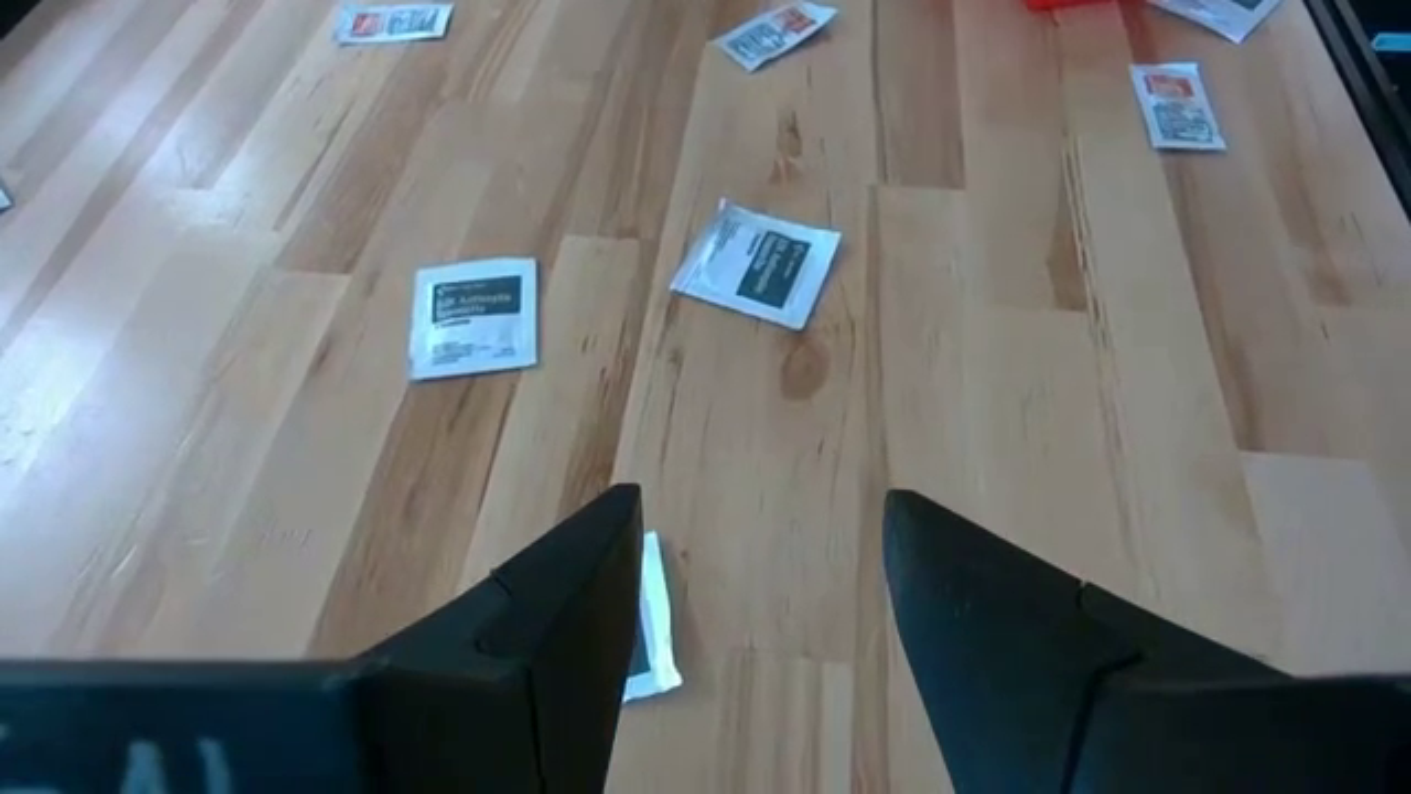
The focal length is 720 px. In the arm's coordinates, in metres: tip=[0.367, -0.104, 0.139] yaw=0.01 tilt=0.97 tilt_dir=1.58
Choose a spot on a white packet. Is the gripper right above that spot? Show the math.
White packet: at (477, 296)
Where the gripper would land: (747, 715)
Offset right in the picture ≈ -0.110 m
Offset up in the picture ≈ 0.163 m
Picture right, in the arm's axes = (cos(yaw), sin(yaw)) = (cos(0.01), sin(0.01)) = (1.000, 0.010)
Picture up, in the arm's axes = (-sin(yaw), cos(yaw)) = (-0.010, 1.000)
Move = offset right * picture right + offset up * picture up = -0.110 * (1.000, 0.010) + 0.163 * (-0.010, 1.000) = (-0.112, 0.162) m
New position = tip + move = (0.367, -0.104) + (-0.112, 0.162) = (0.255, 0.058) m
Distance to move = sqrt((-0.112)^2 + 0.162^2) = 0.197 m
Lined up (within 0.02 m)? 0.197 >= 0.02, so no
